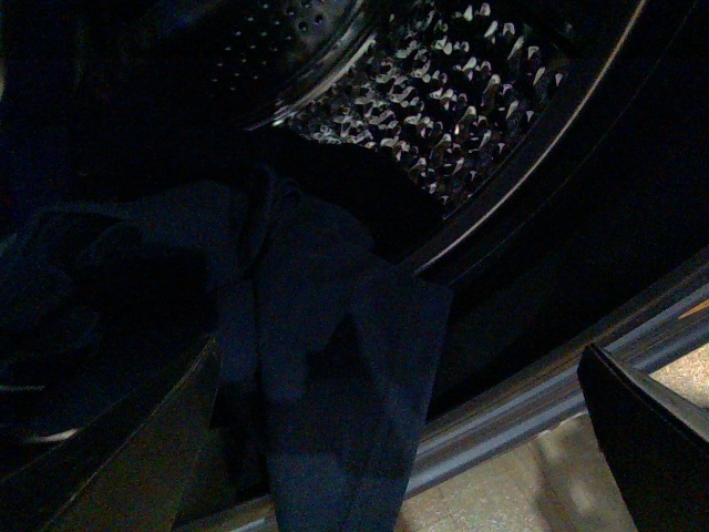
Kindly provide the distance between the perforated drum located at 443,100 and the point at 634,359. 29.3 cm
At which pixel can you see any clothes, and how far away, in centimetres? 322,367, 21.4 cm
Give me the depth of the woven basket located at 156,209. not in view
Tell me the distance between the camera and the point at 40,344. 19.8 cm
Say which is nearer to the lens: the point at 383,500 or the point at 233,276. the point at 383,500
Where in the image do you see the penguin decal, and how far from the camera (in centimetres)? no penguin decal in view
